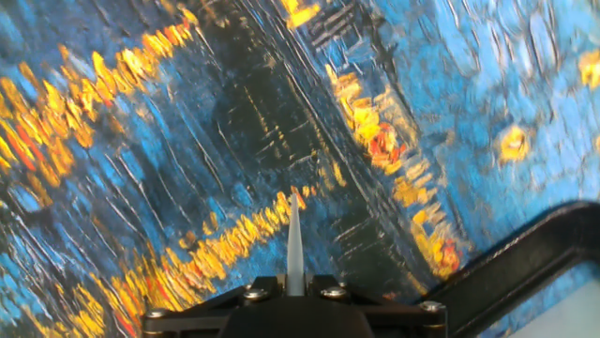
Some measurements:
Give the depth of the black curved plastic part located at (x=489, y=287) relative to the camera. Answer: Roughly 328 millimeters.
